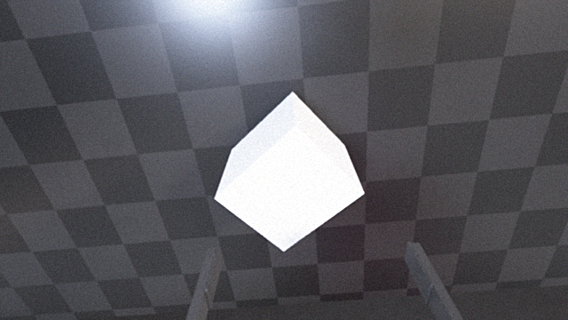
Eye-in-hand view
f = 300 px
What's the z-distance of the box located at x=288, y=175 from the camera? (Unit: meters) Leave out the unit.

0.175

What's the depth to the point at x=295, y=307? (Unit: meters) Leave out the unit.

0.683

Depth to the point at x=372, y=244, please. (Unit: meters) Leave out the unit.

0.294

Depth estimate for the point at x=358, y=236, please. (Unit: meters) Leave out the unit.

0.289

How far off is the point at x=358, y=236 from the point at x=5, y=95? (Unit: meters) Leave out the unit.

0.313

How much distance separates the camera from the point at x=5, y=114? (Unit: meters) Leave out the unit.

0.232

